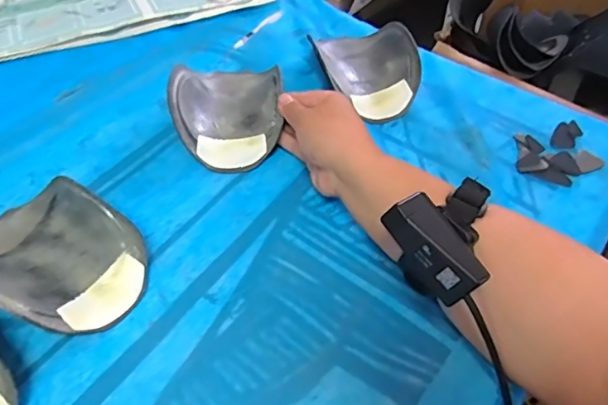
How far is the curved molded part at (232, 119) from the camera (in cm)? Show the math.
Opposite edges: (171, 117), (283, 118)
Physical span ≈ 10.9 cm
Apparent span = sqrt((283 - 171)^2 + (118 - 117)^2) = 112 px
Focal length ≈ 530 px
Depth = focal length * physical span / apparent span = 530 * 10.9 / 112 = 51.6 cm
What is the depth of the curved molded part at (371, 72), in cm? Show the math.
Opposite edges: (317, 56), (420, 56)
Physical span ≈ 10.8 cm
Apparent span = 420 - 317 = 103 px
Depth = focal length * physical span / apparent span = 530 * 10.8 / 103 = 55.6 cm
